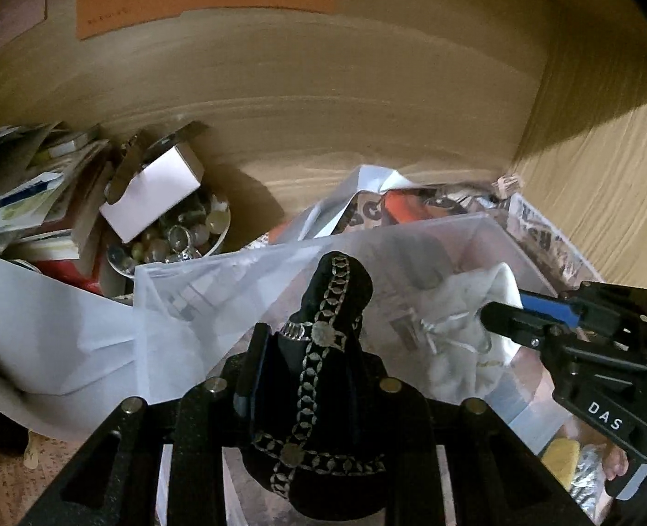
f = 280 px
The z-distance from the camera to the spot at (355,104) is 236 mm.
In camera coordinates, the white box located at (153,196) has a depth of 160 mm.
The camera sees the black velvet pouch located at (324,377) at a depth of 88 mm.
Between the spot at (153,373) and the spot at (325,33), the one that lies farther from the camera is the spot at (325,33).
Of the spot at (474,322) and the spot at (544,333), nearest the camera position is the spot at (544,333).
